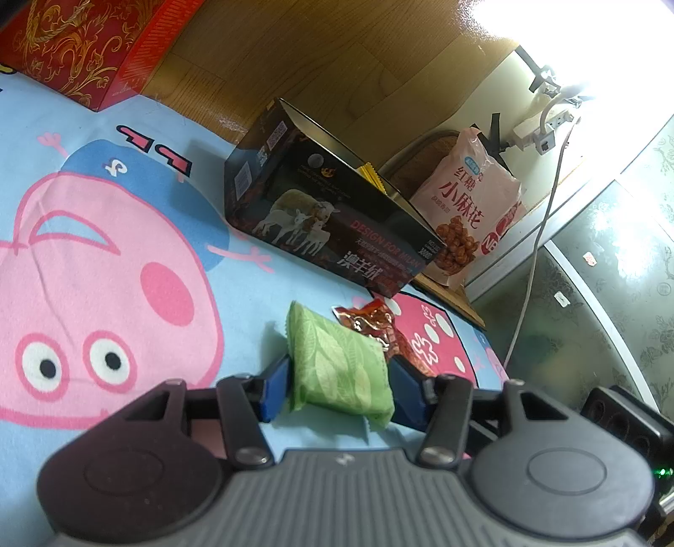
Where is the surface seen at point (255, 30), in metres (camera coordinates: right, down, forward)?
(-0.101, -0.293, 0.253)

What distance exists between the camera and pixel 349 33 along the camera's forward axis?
0.28 metres

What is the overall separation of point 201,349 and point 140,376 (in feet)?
0.12

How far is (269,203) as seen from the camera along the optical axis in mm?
209

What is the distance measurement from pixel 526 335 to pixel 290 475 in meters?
0.70

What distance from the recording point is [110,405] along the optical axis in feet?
0.27

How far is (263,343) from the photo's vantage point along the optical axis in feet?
0.54

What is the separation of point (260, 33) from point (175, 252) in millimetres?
290

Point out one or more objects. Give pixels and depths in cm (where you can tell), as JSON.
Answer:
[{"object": "red clear-window snack packet", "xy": [375, 328]}, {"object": "green leaf-print snack packet", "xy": [337, 362], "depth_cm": 15.5}, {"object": "white cable", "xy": [535, 253]}, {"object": "pink snack bag", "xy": [468, 211], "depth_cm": 45.9}, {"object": "cartoon pig sheet", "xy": [127, 253], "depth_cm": 12.8}]

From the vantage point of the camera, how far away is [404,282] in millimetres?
326

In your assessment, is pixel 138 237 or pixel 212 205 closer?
pixel 138 237

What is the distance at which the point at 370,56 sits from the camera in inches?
12.15

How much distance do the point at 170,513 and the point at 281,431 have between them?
3.85 inches

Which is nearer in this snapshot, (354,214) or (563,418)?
(563,418)

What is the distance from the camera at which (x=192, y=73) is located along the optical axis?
0.27m

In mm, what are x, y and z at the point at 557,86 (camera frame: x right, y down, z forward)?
(387, -369, 379)

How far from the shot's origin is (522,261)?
659mm

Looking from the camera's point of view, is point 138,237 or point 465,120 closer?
point 138,237
